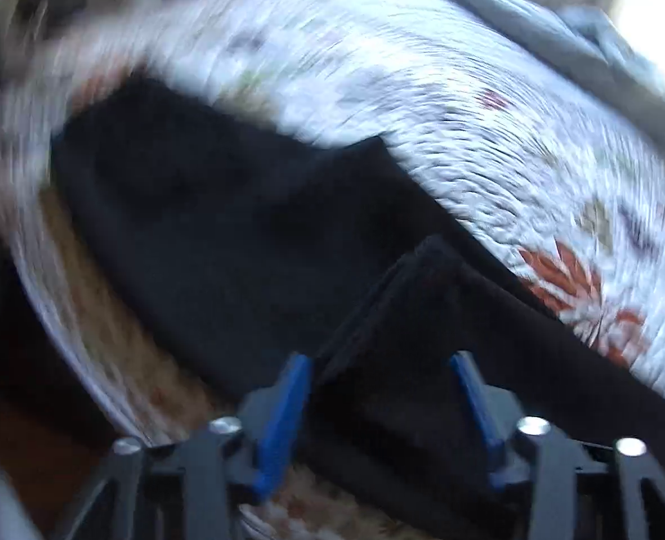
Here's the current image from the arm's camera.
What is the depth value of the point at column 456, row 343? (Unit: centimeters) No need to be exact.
It's about 19 cm away.
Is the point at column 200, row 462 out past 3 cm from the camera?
yes
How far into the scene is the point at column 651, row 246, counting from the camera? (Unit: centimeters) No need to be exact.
Approximately 29 cm.
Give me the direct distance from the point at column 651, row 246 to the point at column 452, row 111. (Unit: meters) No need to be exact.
The distance is about 0.31 m.
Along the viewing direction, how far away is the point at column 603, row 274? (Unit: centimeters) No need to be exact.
Depth: 25 cm.
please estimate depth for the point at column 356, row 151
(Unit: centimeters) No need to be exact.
It's about 26 cm away.
